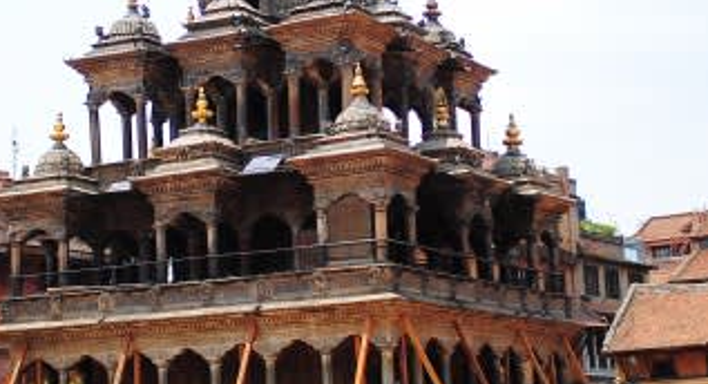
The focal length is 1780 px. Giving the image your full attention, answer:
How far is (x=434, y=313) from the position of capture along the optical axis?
4736 centimetres

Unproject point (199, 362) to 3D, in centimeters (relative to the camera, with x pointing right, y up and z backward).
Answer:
(-436, -483, -5047)

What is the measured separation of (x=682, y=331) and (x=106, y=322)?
1079 inches

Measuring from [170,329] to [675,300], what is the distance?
93.3 feet

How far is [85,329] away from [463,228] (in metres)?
11.7

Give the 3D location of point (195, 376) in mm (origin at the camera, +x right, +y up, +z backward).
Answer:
(-4499, -5221, -50637)

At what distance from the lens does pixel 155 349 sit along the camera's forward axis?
48794 mm

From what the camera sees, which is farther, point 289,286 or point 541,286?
point 541,286

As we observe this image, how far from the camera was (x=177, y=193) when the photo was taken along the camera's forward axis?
50.0 metres

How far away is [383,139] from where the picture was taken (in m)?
47.1

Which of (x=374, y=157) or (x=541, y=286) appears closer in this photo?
(x=374, y=157)

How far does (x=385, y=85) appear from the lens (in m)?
55.0

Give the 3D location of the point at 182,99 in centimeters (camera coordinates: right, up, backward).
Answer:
(-536, 289, -5529)

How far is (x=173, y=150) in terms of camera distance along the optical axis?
50.5m

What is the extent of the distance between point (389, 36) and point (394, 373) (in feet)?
35.2

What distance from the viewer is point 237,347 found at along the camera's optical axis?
47.9 m

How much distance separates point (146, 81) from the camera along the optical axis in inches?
2115

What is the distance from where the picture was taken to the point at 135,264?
166 feet

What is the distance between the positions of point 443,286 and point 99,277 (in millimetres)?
11303

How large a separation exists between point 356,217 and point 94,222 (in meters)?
8.46
